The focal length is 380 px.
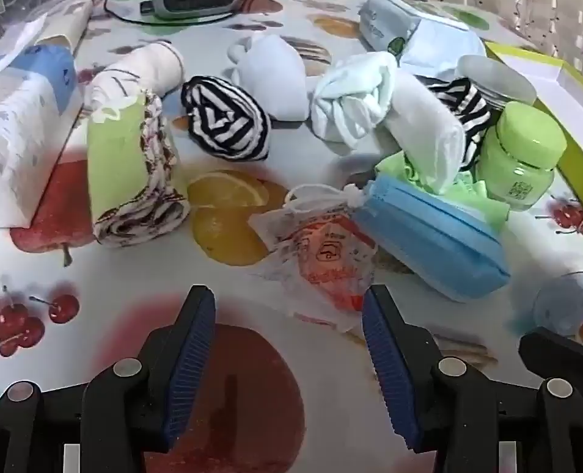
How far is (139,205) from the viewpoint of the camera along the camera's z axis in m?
0.18

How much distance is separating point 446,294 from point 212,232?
132 millimetres

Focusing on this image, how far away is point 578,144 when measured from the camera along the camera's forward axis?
0.24 meters

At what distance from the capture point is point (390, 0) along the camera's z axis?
0.33 meters

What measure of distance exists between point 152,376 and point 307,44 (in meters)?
0.38

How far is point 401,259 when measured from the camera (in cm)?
18.7

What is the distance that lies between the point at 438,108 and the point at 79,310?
227mm

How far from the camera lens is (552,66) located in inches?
14.96

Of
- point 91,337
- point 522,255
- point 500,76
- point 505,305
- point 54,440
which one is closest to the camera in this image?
point 54,440

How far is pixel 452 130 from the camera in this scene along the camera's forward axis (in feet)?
0.61

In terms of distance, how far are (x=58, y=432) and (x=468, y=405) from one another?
3.51 inches

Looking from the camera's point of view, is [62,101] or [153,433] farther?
[62,101]

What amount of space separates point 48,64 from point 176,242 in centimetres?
16.7

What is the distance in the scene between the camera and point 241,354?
0.17 m

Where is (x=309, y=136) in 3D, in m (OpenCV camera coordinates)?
(0.013, -0.072, 0.265)

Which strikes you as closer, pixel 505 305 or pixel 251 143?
pixel 505 305

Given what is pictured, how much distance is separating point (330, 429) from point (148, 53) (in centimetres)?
27.9

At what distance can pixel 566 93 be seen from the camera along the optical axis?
1.232 feet

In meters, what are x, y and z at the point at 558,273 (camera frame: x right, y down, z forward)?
(0.176, 0.029, 0.203)

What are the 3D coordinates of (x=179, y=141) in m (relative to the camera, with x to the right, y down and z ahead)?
(-0.080, -0.066, 0.252)

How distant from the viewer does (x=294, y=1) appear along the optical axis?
47.3 centimetres

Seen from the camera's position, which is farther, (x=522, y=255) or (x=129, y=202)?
(x=522, y=255)

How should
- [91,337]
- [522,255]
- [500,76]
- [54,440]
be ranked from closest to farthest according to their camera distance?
[54,440] < [91,337] < [522,255] < [500,76]
